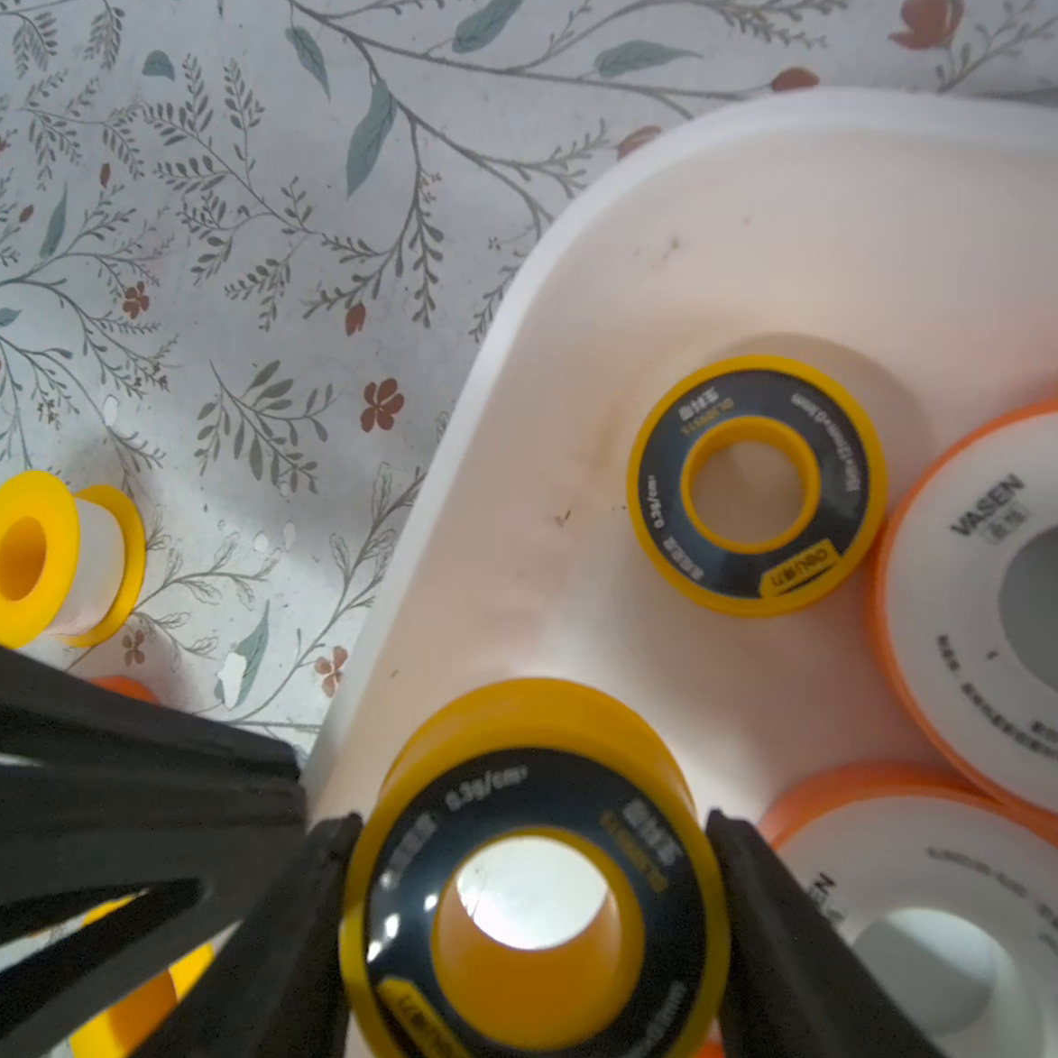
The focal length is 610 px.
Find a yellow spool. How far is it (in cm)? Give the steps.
Location: (517, 763)
Edge pixels: (348, 872), (717, 872)
Size in pixels = 717 − 348 = 369 px
Physical size ≈ 4.8 cm
Depth = focal length × physical size / size in pixels = 610 × 4.8 / 369 = 7.9 cm
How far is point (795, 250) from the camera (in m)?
0.123
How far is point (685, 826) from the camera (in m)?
0.077
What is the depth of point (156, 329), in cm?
23.9
